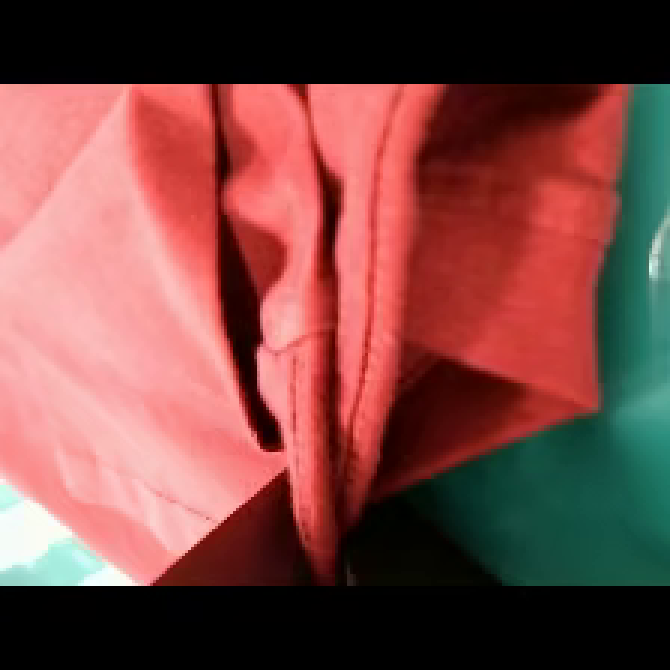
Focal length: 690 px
**What depth would a depth sensor at the camera report for the surface at column 462, row 563? No need to be exact. Reply in plain English.**
Depth: 11 centimeters.

**For this image, determine the depth of the surface at column 237, row 551. No need to be exact. Reply in plain English.**
It's 11 centimeters away.

**Estimate the camera's range to the surface at column 207, row 545. No need to be exact. Reply in plain English.**
Depth: 11 centimeters.

